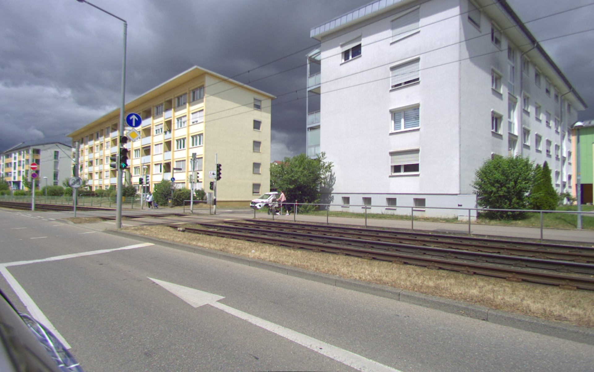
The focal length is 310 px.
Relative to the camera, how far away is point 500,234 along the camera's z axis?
434 inches

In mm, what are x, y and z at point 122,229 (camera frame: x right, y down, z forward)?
(-6632, 1689, 12031)

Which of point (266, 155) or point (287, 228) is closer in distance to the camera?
point (287, 228)

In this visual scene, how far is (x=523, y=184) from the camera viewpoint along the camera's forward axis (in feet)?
44.1

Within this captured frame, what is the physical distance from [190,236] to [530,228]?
13.3m

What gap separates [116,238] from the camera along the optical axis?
33.4 ft

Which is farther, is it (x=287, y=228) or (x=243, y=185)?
(x=243, y=185)

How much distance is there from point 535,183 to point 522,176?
569 millimetres

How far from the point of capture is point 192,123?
36186 mm

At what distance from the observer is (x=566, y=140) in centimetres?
3406

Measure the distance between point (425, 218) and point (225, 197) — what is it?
24.1 meters

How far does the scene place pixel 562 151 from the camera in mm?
32245

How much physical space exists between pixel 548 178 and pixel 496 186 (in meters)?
4.50

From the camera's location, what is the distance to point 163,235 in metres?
10.9

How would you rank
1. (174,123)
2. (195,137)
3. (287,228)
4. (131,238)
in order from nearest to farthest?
(131,238), (287,228), (195,137), (174,123)

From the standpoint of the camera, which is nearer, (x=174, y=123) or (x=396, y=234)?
(x=396, y=234)

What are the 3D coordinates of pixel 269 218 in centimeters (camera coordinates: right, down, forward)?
(-141, 196, 1855)

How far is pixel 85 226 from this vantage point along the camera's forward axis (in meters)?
13.7

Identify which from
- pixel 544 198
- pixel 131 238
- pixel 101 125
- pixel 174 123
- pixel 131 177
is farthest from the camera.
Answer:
pixel 101 125

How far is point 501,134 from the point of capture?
20310mm

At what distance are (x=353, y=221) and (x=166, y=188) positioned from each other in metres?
21.9

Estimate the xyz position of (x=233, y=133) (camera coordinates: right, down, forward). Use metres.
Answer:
(-6.93, -5.84, 36.37)

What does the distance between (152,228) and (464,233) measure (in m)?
12.0
